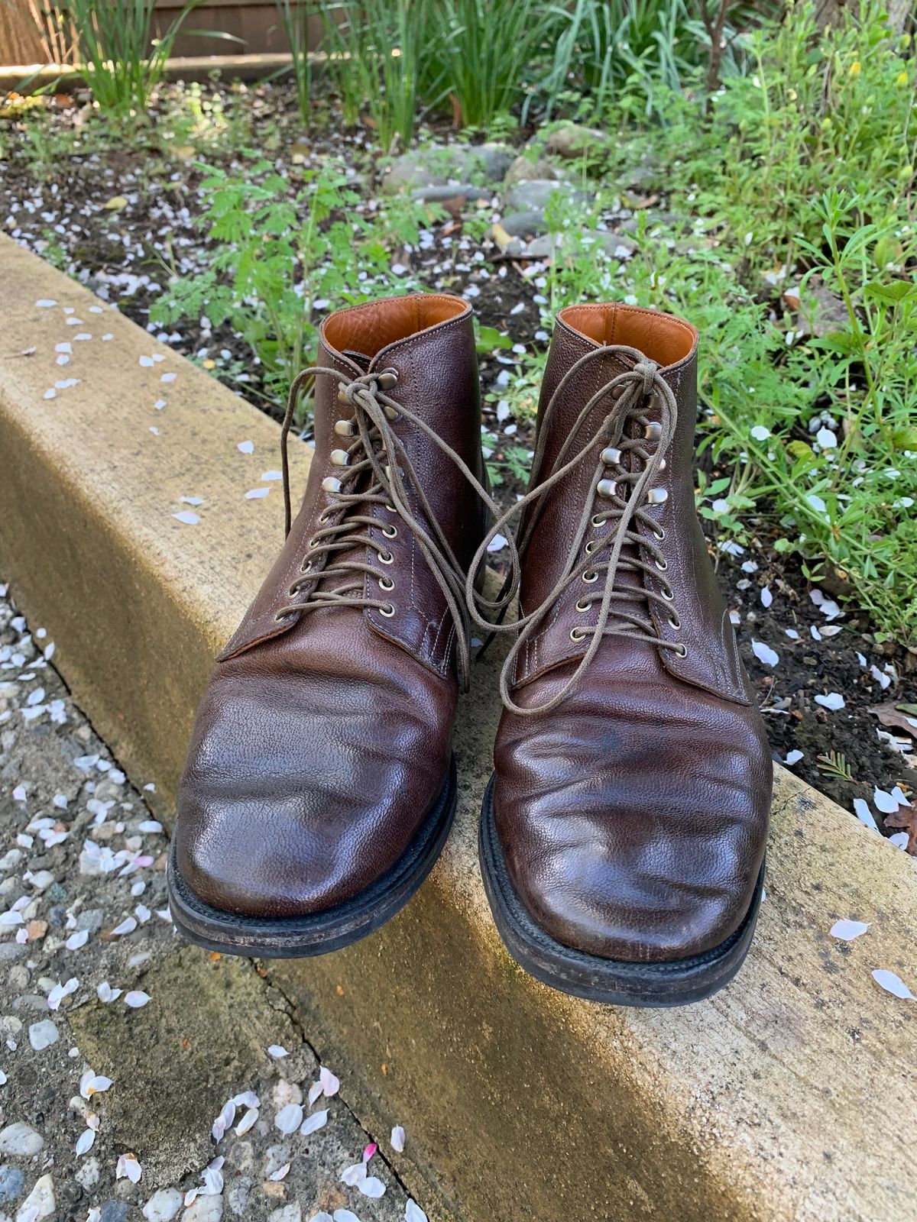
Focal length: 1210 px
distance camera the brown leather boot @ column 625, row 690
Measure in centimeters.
53.2 cm
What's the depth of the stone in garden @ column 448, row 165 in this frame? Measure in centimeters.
138.2 cm
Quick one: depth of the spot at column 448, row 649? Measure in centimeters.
58.0 cm
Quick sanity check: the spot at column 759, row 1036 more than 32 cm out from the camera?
Yes
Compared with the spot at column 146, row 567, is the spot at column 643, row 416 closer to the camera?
Yes
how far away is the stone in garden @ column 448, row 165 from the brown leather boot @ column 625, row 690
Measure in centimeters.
101.3 cm
